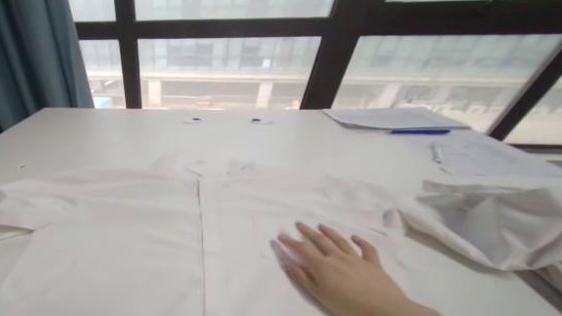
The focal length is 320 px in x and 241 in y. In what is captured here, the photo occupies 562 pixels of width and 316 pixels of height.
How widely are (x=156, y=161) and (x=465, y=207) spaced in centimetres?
49.6

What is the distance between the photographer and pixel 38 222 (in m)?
0.360

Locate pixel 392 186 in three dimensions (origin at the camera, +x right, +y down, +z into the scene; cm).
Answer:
(17.6, 7.3, 65.2)

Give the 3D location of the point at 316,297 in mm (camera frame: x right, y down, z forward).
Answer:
(39, 189, 335)

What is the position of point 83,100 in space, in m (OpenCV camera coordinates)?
(-0.758, -0.324, 1.182)

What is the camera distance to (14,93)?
42.96 inches

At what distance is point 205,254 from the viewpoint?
0.378m

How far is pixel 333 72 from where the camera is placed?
1521mm

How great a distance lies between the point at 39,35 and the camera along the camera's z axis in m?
1.046

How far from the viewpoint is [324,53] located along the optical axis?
1500 millimetres

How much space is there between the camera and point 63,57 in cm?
109.1

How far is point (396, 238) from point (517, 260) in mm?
112

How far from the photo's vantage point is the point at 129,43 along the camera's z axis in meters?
1.273

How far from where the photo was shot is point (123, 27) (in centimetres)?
126.5
